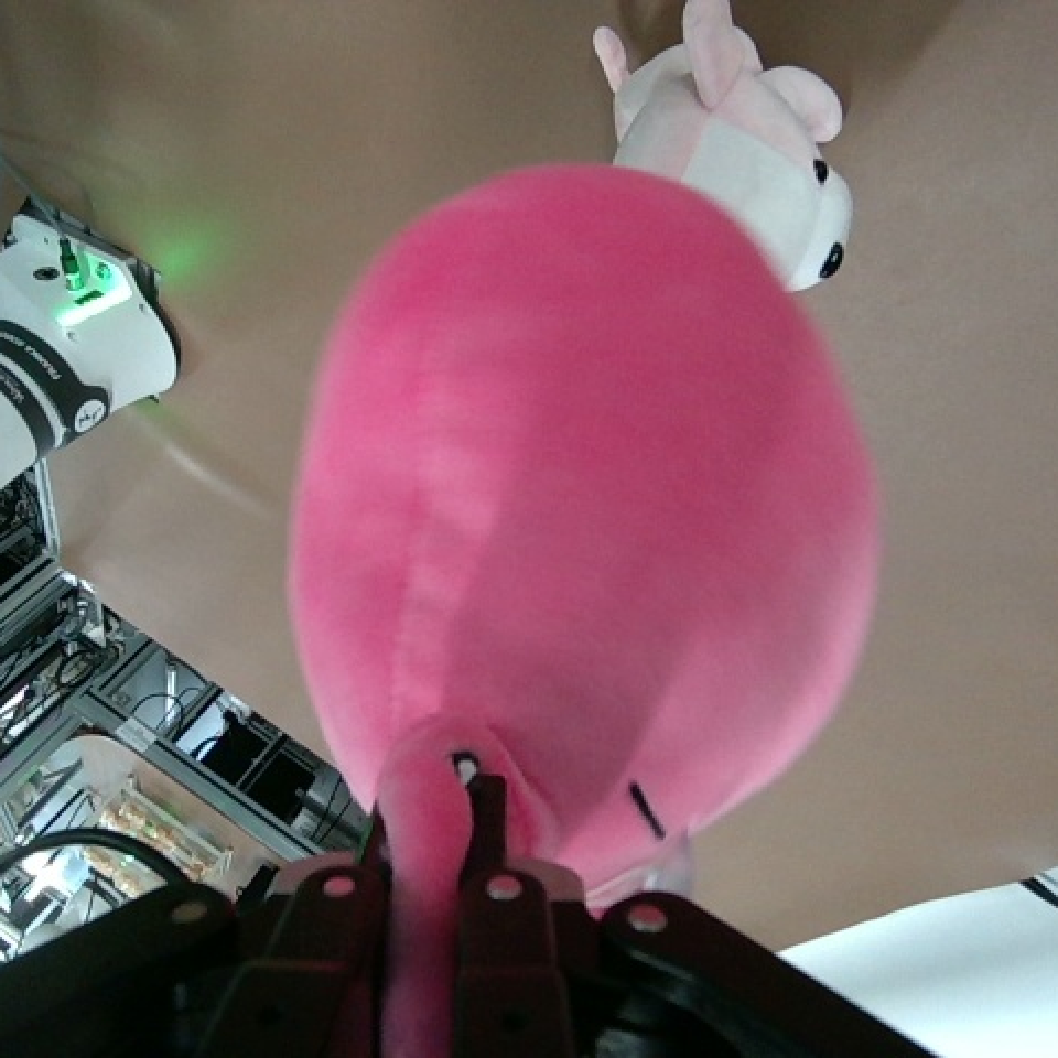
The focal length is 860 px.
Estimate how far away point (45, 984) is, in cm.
9.8
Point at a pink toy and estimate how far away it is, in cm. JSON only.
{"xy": [585, 519], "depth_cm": 16.6}
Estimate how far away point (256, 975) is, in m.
0.095
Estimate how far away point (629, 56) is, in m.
0.482
